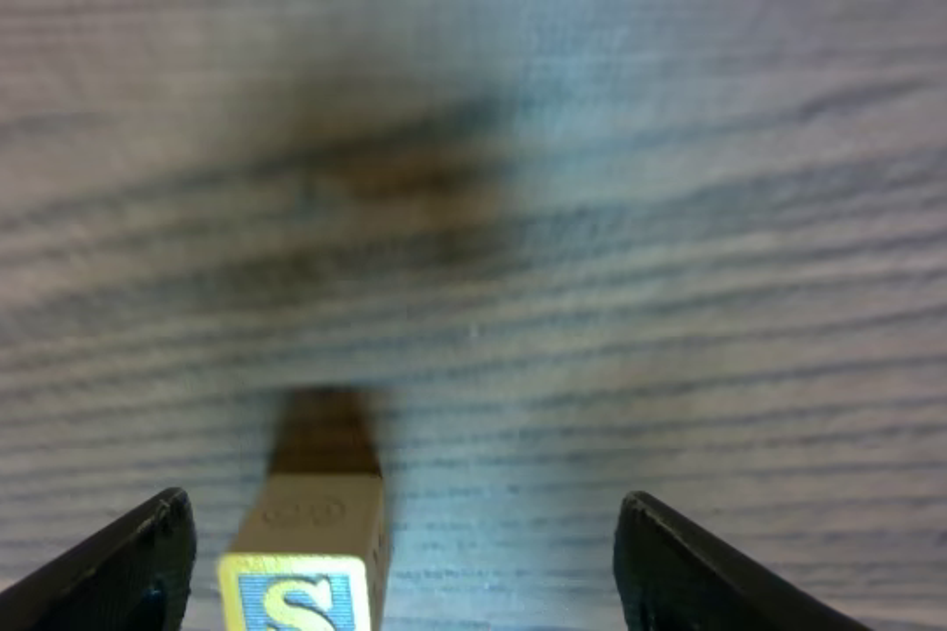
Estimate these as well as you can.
You're looking through the wrist camera. How would you move to aim straight at the yellow-faced cube?
Answer: left: 1.8 centimeters and down: 1.6 centimeters
How far into the scene is the yellow-faced cube, counting from the camera?
(A) 6.4 centimeters (B) 10.7 centimeters
Answer: (B) 10.7 centimeters
